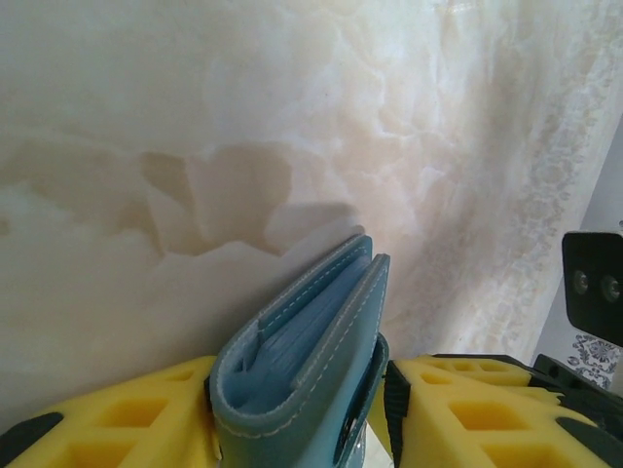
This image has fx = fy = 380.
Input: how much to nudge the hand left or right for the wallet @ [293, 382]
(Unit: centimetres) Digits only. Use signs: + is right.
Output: -0.3
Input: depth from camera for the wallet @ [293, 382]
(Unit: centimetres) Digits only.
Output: 7.6
